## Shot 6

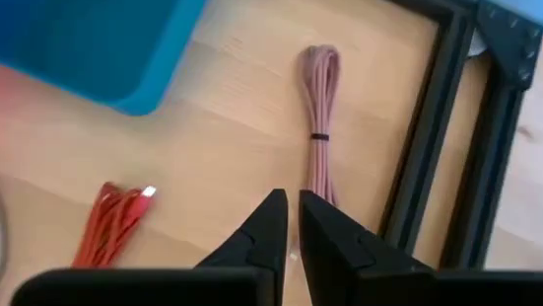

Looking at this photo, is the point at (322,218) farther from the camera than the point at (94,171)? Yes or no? No.
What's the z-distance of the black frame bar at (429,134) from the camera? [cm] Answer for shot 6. Around 24.7 cm.
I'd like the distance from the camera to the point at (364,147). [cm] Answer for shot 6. Around 25.4 cm.
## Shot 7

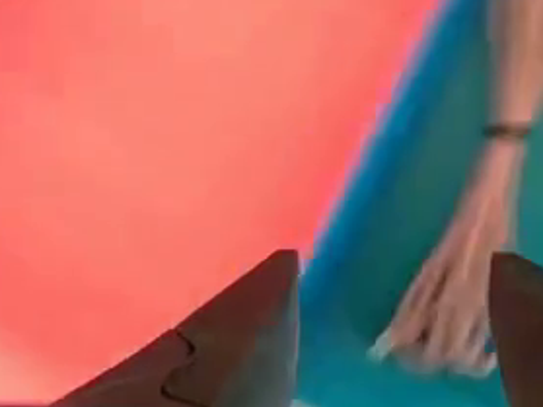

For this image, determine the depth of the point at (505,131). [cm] Around 21.8 cm.
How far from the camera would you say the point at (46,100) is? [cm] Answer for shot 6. Around 22.2 cm.
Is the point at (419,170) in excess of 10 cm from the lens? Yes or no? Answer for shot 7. Yes.
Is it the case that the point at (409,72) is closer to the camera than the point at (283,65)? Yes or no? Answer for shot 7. Yes.
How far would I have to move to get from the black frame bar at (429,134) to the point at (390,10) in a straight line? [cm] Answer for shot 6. Around 11.1 cm.
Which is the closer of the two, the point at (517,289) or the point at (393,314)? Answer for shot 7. The point at (517,289).
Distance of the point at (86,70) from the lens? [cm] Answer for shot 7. Around 26.0 cm.
